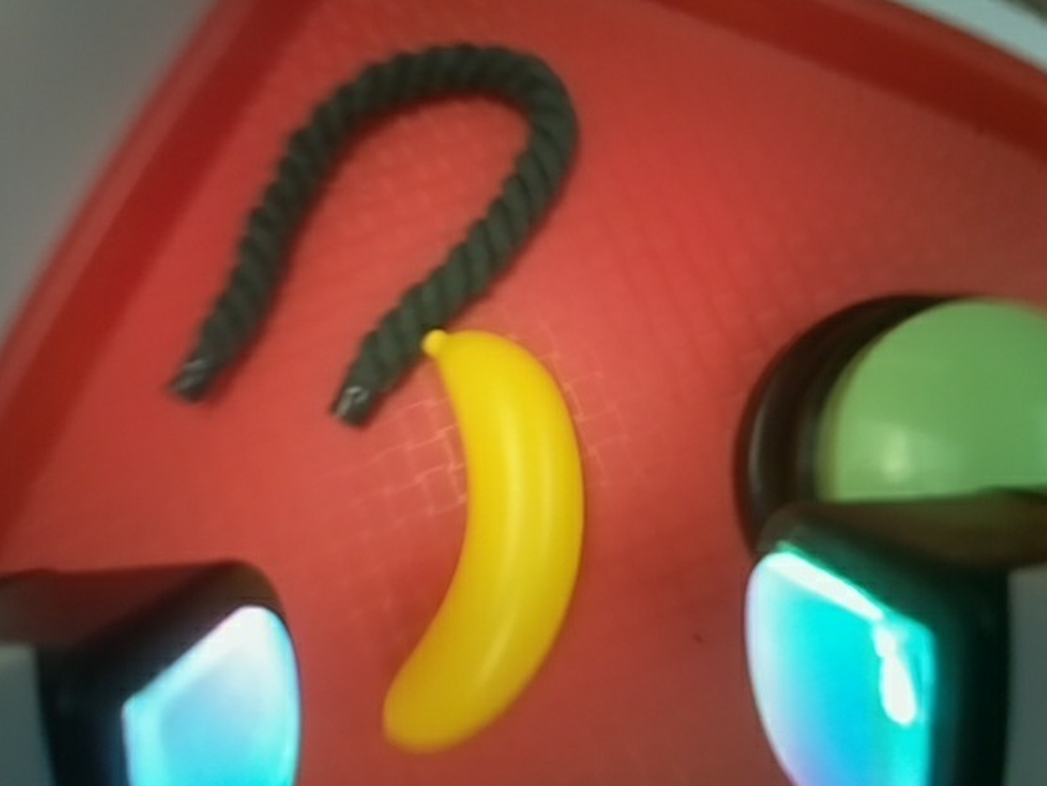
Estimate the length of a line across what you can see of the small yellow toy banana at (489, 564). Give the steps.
Real size: about 8.5 cm
Opposite edges: (471, 735), (514, 344)
Apparent size = sqrt((514 - 471)^2 + (735 - 344)^2) = 393 px
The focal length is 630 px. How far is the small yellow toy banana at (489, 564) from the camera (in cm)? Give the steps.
Depth = focal length * real size / apparent size = 630 * 8.5 / 393 = 13.6 cm
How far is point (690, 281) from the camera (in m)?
0.162
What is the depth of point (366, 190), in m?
0.170
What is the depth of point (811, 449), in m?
0.123
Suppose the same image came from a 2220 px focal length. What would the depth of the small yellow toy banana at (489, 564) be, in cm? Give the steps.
Depth = focal length * real size / apparent size = 2220 * 8.5 / 393 = 48.0 cm
